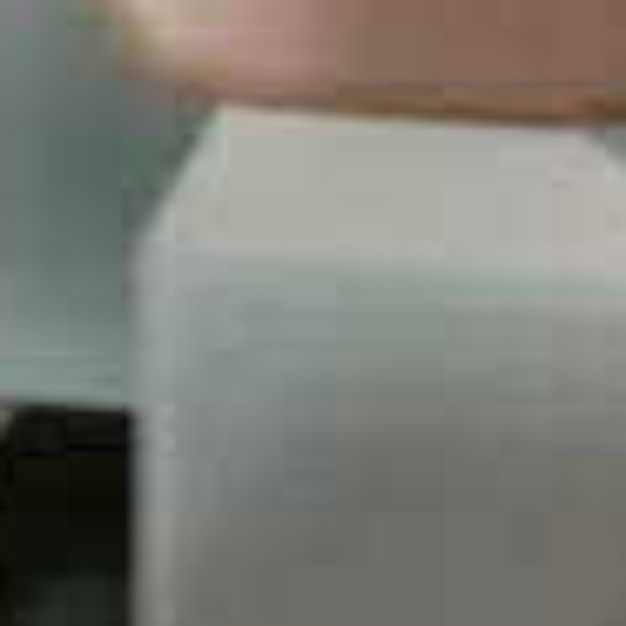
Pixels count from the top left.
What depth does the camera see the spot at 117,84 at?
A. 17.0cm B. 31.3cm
A.

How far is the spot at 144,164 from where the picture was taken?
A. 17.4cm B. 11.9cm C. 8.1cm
A.

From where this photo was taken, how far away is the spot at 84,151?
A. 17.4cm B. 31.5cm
A.

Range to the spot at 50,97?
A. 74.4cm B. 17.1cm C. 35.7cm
B.

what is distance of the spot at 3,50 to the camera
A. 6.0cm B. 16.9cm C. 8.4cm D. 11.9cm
B.

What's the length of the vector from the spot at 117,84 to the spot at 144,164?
1.4cm

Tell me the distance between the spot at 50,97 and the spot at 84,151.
1.0cm

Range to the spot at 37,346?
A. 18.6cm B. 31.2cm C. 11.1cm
A.

